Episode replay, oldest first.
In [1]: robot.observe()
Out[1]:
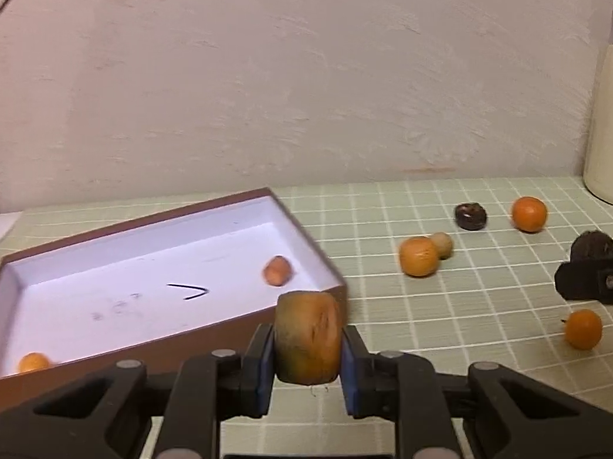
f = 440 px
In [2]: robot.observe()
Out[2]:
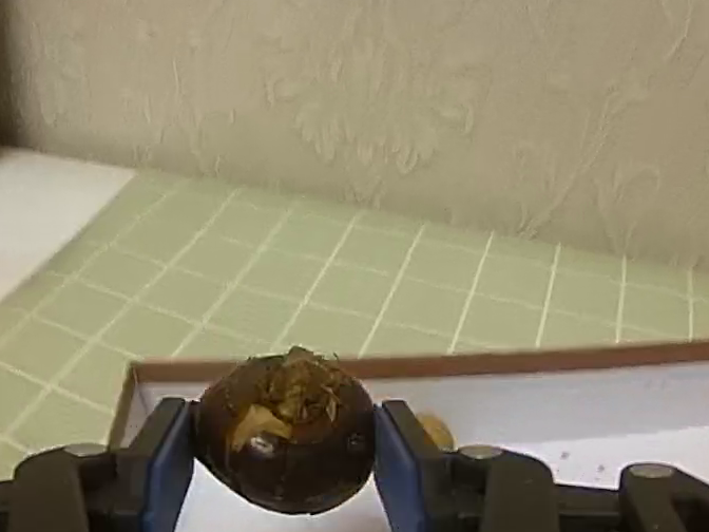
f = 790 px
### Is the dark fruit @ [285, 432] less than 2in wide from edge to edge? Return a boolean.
True

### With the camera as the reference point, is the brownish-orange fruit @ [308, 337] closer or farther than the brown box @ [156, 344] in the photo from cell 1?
closer

